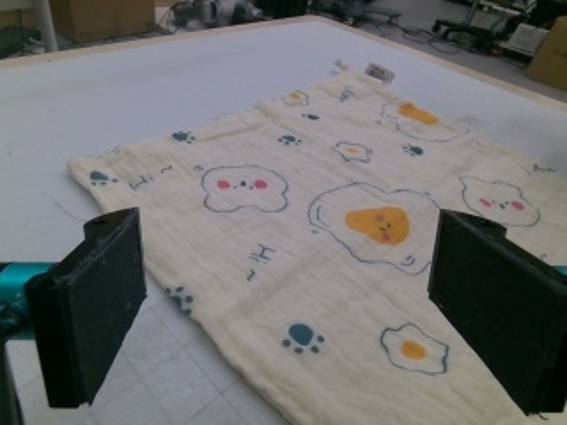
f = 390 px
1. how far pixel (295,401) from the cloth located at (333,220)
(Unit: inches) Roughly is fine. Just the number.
4
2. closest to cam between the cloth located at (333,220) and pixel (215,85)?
cloth located at (333,220)
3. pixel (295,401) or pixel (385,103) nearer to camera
pixel (295,401)
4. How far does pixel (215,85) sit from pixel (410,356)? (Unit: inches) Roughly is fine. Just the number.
11
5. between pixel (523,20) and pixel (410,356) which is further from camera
pixel (523,20)
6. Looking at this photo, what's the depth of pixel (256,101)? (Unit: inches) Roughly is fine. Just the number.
13
